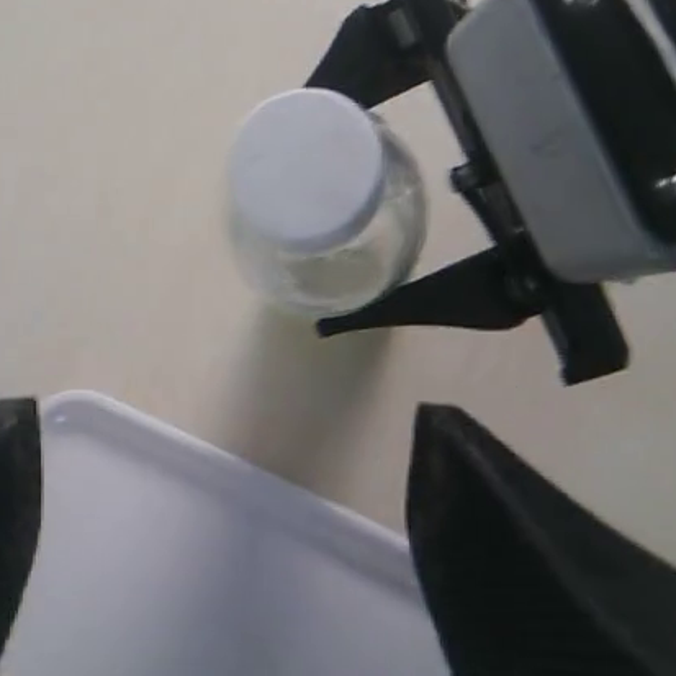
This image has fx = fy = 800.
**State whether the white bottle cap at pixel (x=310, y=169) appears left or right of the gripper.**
right

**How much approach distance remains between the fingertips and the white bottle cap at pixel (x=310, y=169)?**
88 millimeters

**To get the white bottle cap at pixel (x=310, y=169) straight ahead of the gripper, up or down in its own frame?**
up

